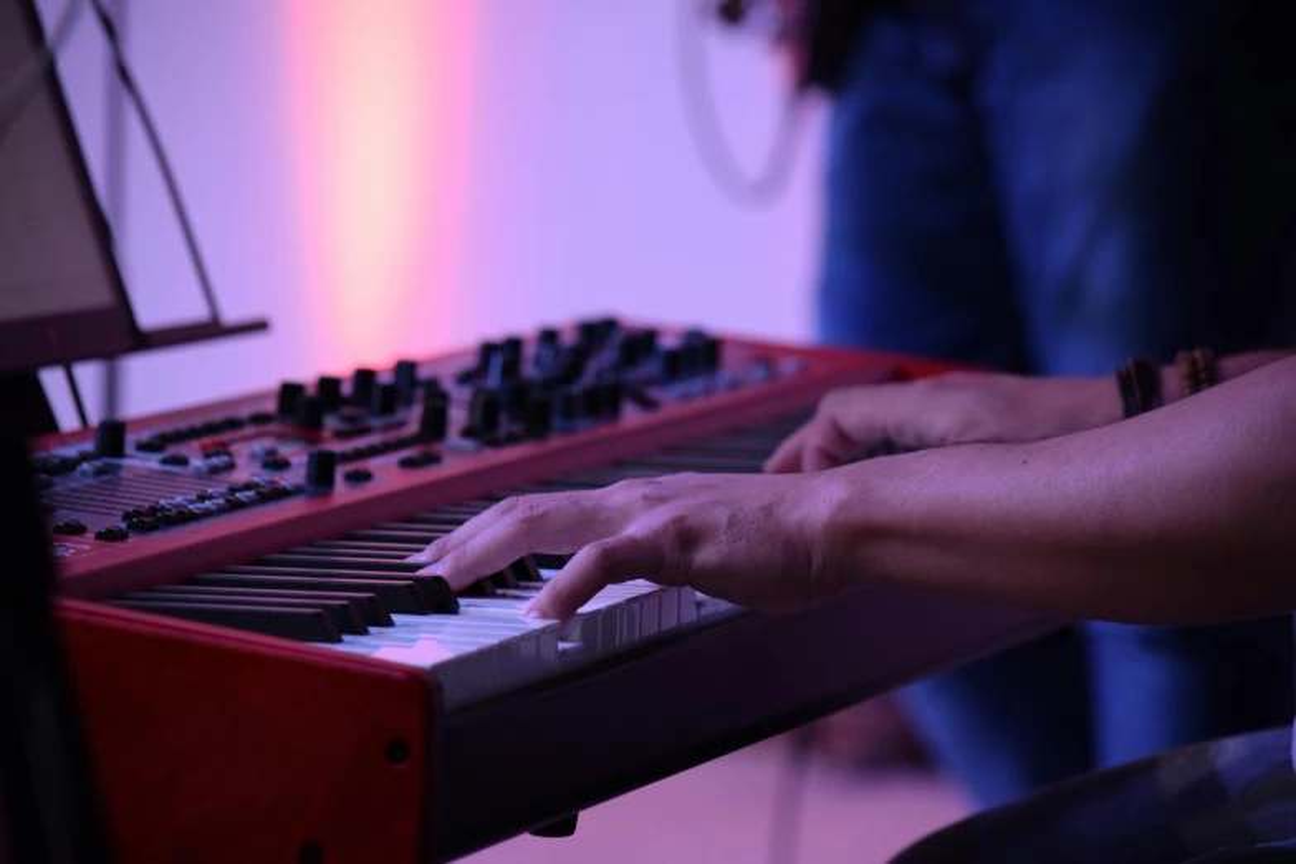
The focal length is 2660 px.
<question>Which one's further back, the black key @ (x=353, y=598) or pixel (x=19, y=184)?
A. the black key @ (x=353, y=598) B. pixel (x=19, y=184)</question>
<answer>B. pixel (x=19, y=184)</answer>
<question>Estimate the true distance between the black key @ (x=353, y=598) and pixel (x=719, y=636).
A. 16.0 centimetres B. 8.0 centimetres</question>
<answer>A. 16.0 centimetres</answer>
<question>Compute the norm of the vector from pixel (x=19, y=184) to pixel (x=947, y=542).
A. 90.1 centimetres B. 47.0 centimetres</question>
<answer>B. 47.0 centimetres</answer>
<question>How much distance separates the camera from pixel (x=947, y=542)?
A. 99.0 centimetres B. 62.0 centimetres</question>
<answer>A. 99.0 centimetres</answer>
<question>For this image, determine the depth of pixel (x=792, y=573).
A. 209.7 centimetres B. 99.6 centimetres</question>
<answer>B. 99.6 centimetres</answer>
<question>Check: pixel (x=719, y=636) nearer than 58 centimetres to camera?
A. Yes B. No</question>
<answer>B. No</answer>
